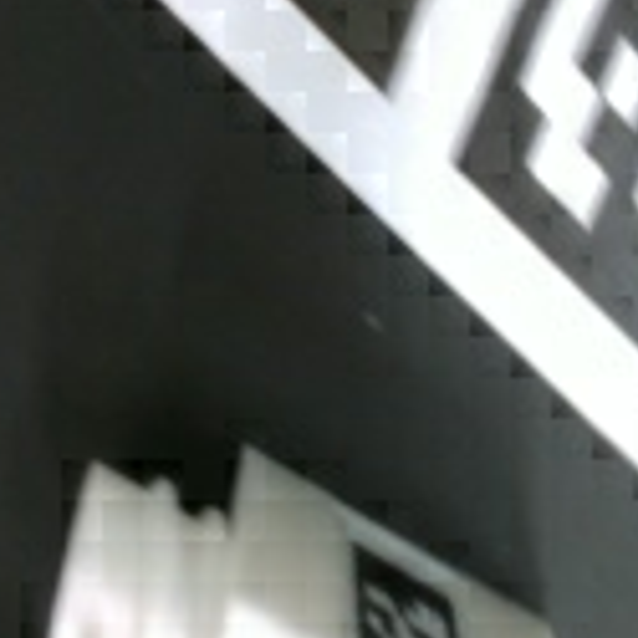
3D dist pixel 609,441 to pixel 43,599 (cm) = 11.0
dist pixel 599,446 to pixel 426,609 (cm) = 3.7
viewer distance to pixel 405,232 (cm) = 14.5
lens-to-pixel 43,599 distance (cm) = 15.8
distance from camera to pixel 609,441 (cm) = 15.5
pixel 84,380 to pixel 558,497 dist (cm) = 9.1
